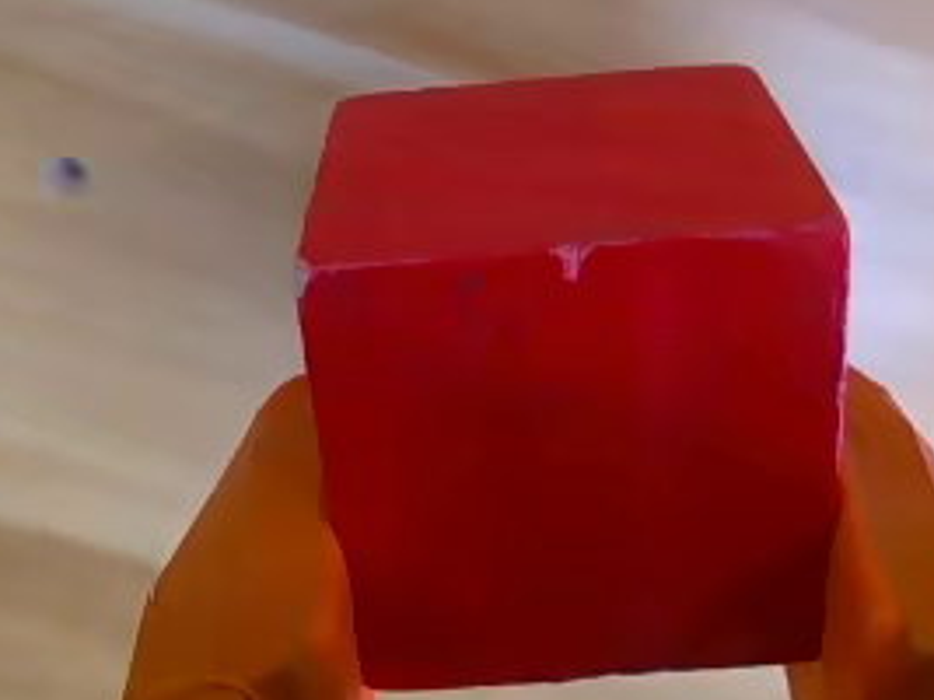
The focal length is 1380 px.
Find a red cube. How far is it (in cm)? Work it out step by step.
Position in the image: (575, 281)
Edge pixels: (314, 396), (841, 357)
Apparent size = √((841 − 314)² + (396 − 357)²) = 528 px
True size ≈ 4.2 cm
Distance from the camera = focal length × true size ÷ apparent size = 1380 × 4.2 ÷ 528 = 11.0 cm
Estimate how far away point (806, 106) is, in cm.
16.9
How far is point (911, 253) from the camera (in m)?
0.177
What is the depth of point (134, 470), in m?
0.189
